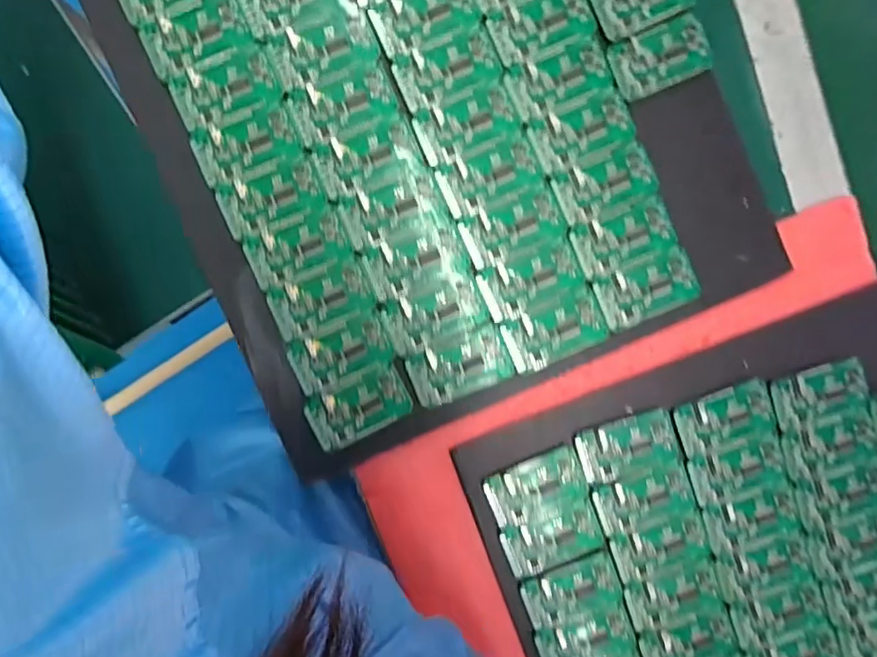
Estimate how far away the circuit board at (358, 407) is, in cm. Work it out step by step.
Edges: (312, 431), (405, 384)
Actual span ≈ 7.8 cm
Apparent span = √((405 - 312)² + (431 - 384)²) = 104 px
Focal length ≈ 560 px
Depth = focal length · actual span / apparent span = 560 · 7.8 / 104 = 42.0 cm
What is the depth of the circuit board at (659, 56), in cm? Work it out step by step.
Edges: (614, 77), (706, 37)
Actual span ≈ 7.4 cm
Apparent span = √((706 - 614)² + (77 - 37)²) = 100 px
Depth = focal length · actual span / apparent span = 560 · 7.4 / 100 = 41.4 cm
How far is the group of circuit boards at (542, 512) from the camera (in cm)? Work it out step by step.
Edges: (526, 459), (567, 562)
Actual span ≈ 8.6 cm
Apparent span = √((567 - 526)² + (562 - 459)²) = 111 px
Depth = focal length · actual span / apparent span = 560 · 8.6 / 111 = 43.4 cm
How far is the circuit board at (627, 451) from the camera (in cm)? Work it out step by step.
Edges: (580, 463), (674, 432)
Actual span ≈ 7.7 cm
Apparent span = √((674 - 580)² + (463 - 432)²) = 99 px
Depth = focal length · actual span / apparent span = 560 · 7.7 / 99 = 43.6 cm
